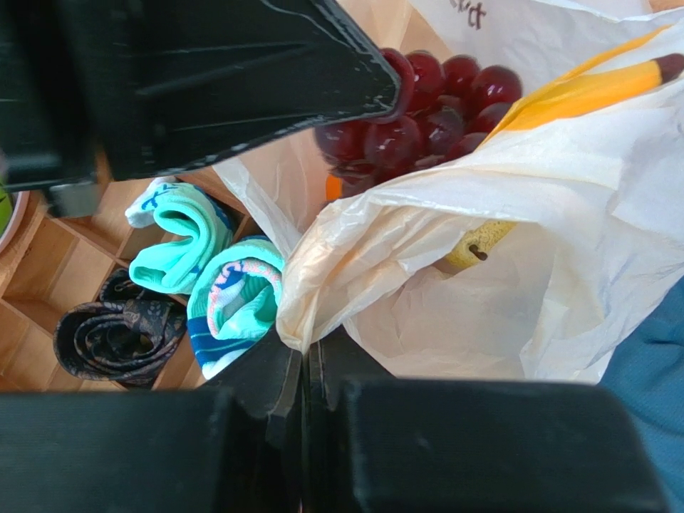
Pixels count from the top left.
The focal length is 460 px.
(1) What distance is the surface at column 345, row 208 from the camera at? Roughly is fine. Answer in a sentence.
Solution: That's 11 cm.
(2) What's the distance from my viewpoint to the surface at column 231, row 95? Roughly is fine. Tell me briefly.
Solution: 12 cm from the camera.
(3) Tell which is farther away: the surface at column 173, row 279 or the surface at column 207, row 69. Answer in a sentence.
Solution: My answer is the surface at column 173, row 279.
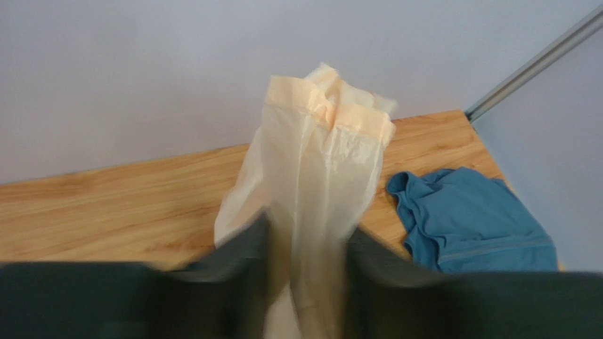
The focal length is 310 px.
(4) What distance is the surface at column 5, row 183 from the camera at? Roughly is fine. Answer in a sentence.
Solution: That's 37 cm.
(5) What's the distance from my viewpoint to the surface at column 152, row 71? Roughly is fine. Tell me briefly.
Solution: 31 cm from the camera.
(6) Tell which is farther away: the surface at column 180, row 121 or the surface at column 259, row 45. Answer in a sentence.
Solution: My answer is the surface at column 180, row 121.
